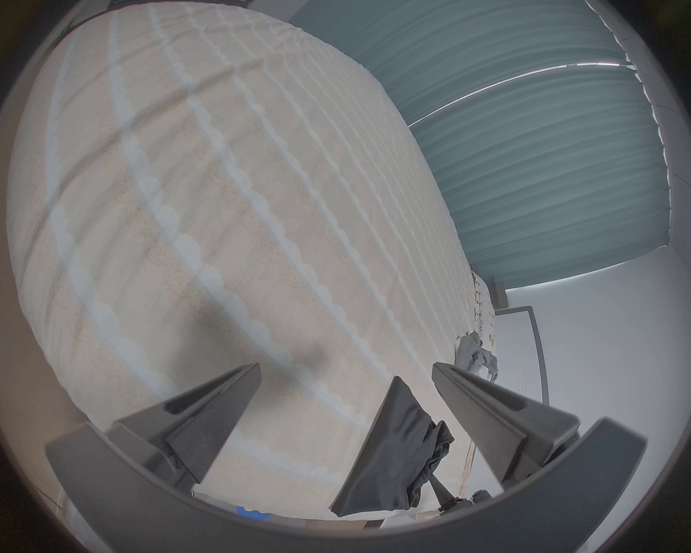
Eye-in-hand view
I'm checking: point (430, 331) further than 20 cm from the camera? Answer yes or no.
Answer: Yes.
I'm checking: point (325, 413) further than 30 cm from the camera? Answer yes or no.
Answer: No.
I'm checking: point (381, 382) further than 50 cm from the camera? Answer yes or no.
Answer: No.
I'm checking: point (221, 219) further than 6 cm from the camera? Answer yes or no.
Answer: Yes.
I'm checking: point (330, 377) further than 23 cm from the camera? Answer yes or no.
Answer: No.
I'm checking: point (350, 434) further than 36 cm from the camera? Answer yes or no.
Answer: No.
